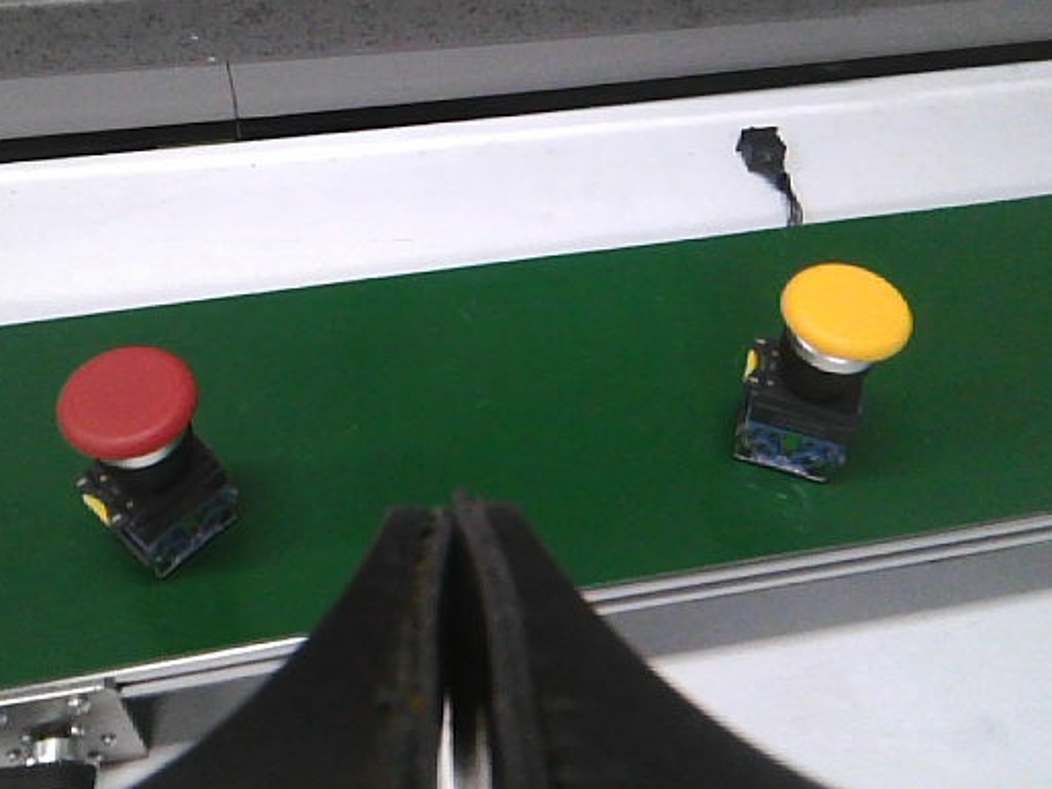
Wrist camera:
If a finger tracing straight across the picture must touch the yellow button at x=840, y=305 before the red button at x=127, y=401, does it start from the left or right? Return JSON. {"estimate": "right"}
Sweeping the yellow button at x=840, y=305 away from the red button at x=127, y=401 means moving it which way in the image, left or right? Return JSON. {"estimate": "right"}
